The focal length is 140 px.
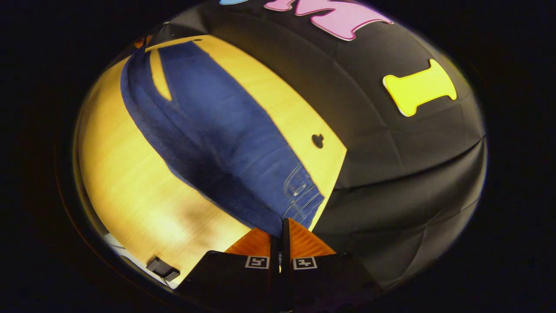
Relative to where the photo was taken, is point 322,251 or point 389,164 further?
point 389,164

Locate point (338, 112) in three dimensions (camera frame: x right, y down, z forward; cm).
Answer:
(21.7, -19.7, 44.9)

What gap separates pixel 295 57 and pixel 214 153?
440 mm

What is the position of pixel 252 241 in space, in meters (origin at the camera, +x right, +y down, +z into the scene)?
(-0.017, 0.060, 0.075)

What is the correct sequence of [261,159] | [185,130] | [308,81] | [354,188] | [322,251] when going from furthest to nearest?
[354,188] > [308,81] > [261,159] > [185,130] > [322,251]

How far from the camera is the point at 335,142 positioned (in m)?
0.551

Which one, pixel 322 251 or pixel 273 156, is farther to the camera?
pixel 273 156

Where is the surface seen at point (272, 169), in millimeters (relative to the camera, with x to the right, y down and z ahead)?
(-14, 24, 307)

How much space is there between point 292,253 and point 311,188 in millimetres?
319

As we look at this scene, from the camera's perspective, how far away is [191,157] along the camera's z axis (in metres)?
0.188

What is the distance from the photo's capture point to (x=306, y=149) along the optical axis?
43.9 centimetres

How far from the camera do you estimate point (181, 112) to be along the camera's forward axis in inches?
8.05

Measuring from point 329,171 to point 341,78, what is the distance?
0.369 meters

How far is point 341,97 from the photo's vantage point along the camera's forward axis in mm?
397

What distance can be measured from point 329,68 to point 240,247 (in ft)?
1.661

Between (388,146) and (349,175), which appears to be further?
(349,175)

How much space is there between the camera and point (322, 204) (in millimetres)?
393

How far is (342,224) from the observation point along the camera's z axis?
56.1cm

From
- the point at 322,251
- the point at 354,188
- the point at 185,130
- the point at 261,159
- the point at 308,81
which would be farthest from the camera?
the point at 354,188

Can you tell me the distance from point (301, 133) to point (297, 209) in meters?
0.273

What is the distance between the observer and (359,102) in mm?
371

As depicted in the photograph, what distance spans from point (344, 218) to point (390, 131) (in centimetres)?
49.0

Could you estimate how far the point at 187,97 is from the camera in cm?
21.7
